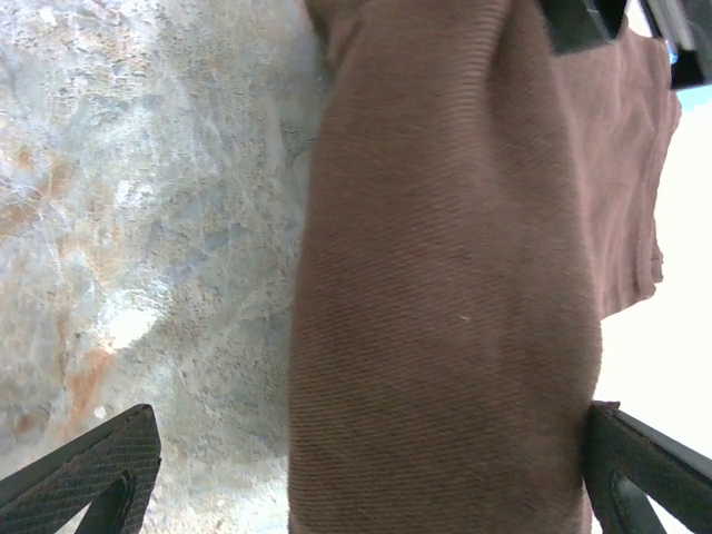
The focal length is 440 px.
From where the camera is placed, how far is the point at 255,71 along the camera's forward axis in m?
0.137

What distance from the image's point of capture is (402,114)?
0.299 feet

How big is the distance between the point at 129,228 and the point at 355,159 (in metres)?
0.065

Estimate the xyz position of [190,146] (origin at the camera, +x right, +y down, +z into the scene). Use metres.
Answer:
(-0.049, -0.035, 0.125)

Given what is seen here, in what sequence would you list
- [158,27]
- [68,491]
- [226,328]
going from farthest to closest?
1. [226,328]
2. [158,27]
3. [68,491]

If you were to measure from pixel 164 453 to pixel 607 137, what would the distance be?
1.093 feet

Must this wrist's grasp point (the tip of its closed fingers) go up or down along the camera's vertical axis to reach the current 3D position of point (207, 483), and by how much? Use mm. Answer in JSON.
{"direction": "down", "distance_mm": 34}

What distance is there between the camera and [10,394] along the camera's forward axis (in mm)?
101

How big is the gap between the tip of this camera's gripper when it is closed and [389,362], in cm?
1.7

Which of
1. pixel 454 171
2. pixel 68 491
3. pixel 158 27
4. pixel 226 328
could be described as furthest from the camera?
pixel 226 328

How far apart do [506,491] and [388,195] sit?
0.065 m

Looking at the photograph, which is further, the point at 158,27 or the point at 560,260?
the point at 158,27

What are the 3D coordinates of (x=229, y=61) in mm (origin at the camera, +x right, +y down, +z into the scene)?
(-39, -62, 131)

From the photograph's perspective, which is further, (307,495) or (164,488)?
(164,488)

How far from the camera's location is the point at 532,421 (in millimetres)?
88

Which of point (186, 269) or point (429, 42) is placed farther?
point (186, 269)

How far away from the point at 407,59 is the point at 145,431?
3.71 inches

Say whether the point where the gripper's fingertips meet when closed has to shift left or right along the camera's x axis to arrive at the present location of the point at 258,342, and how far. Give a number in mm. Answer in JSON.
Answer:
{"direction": "left", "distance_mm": 36}

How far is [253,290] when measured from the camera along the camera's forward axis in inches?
5.70

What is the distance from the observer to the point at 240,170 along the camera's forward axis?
13.7cm

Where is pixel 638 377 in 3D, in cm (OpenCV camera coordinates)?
(36.3, 14.4, 56.8)

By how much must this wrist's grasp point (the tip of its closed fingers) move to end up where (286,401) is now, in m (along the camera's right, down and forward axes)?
(-0.029, 0.014, 0.064)

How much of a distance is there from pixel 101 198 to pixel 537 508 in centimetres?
12.3

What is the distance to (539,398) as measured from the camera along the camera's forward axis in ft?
0.291

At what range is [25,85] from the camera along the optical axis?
0.097 metres

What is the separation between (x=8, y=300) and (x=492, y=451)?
112mm

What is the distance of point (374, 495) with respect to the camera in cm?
9.2
